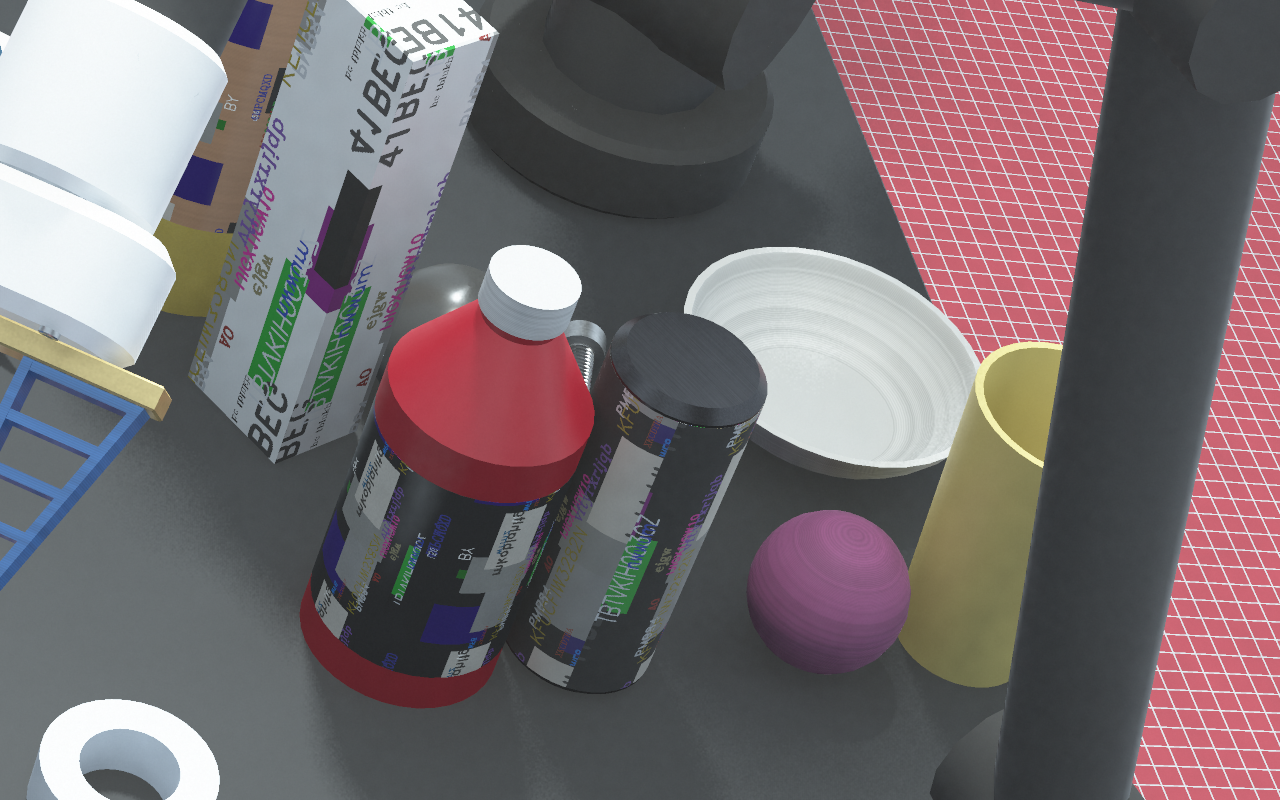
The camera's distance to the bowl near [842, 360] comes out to 1.55 metres.
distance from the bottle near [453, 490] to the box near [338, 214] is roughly 0.12 metres
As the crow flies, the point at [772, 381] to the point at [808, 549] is 0.15 metres.
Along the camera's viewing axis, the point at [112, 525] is 1.37 metres out.
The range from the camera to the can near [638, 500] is 1.32 metres.
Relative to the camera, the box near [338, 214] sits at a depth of 1.35 metres.
